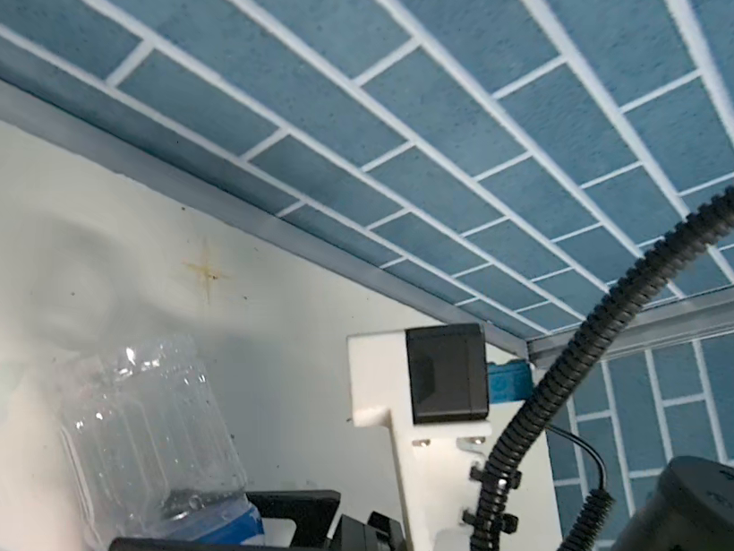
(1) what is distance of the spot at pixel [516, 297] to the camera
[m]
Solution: 0.627 m
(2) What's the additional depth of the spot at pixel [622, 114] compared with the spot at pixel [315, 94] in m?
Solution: 0.058 m
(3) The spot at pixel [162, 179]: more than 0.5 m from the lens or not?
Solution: no
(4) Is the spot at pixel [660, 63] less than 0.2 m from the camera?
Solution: no
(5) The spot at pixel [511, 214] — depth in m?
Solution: 0.476 m
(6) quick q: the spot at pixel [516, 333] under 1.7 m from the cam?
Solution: yes
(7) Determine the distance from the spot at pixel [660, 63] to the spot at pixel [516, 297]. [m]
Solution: 0.297 m
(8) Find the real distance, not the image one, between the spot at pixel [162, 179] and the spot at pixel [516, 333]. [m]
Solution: 0.495 m
